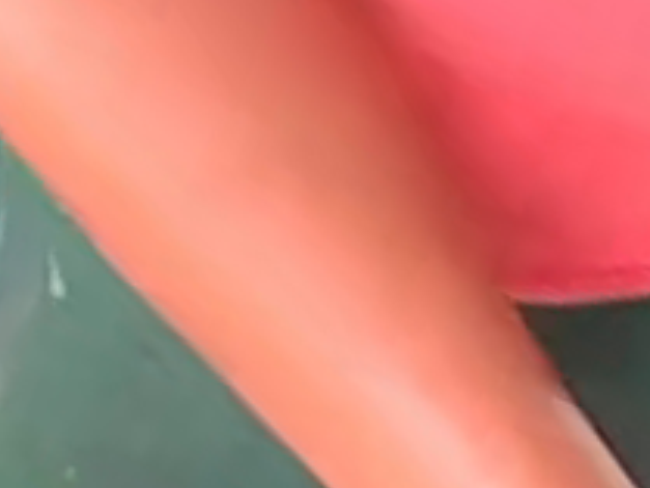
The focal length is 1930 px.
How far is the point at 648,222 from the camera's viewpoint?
57.8cm

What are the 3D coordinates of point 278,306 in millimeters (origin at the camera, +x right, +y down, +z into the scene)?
(-11, 14, 441)

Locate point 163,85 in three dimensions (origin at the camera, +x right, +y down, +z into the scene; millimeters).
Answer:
(-35, -34, 414)

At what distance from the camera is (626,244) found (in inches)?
23.12

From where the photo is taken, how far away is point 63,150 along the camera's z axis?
42.7 cm

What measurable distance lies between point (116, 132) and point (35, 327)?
0.247 metres

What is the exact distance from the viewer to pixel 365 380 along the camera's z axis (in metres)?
0.454

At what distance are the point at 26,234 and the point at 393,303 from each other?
0.236 m

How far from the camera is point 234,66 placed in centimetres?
42.0

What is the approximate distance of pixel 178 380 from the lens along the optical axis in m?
0.663

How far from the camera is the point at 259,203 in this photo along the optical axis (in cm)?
42.8

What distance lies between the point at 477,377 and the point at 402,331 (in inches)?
0.98

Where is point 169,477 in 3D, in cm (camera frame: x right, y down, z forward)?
(-5.5, 8.3, 68.4)

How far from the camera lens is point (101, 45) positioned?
410 millimetres

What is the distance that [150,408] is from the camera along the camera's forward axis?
0.667m
